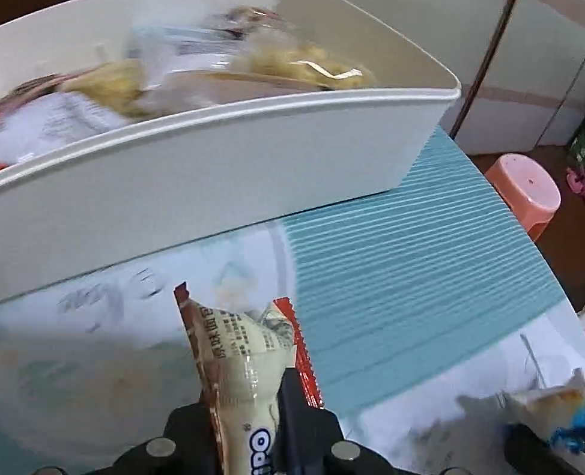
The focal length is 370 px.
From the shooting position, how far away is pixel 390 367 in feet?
0.57

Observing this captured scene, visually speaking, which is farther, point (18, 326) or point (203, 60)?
point (203, 60)

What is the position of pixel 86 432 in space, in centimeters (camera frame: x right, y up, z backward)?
(-9.3, -8.7, -13.2)

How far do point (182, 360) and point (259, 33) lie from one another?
0.834ft

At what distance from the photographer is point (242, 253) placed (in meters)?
0.20

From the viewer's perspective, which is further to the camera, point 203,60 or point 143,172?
point 203,60

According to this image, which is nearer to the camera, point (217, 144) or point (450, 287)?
point (217, 144)

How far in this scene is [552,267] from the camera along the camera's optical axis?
3.899ft

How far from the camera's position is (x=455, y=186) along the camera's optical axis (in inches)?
10.52

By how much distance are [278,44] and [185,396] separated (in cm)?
20.6

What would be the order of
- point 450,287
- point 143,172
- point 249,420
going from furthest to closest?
1. point 450,287
2. point 143,172
3. point 249,420

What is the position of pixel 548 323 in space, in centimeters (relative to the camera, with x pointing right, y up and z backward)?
(18.1, -5.1, -20.8)

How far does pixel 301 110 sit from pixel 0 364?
0.631 ft

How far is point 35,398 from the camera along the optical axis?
0.14 meters

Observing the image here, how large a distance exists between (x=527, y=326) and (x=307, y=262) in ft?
0.50

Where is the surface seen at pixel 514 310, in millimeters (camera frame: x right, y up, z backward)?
(148, -42, -209)

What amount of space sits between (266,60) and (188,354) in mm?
169

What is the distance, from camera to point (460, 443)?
0.15 meters

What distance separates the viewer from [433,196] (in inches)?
10.04

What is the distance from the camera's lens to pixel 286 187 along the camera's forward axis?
180mm

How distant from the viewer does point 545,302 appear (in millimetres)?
218

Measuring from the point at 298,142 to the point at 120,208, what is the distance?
0.261 feet

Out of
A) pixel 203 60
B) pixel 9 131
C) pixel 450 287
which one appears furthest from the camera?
pixel 203 60
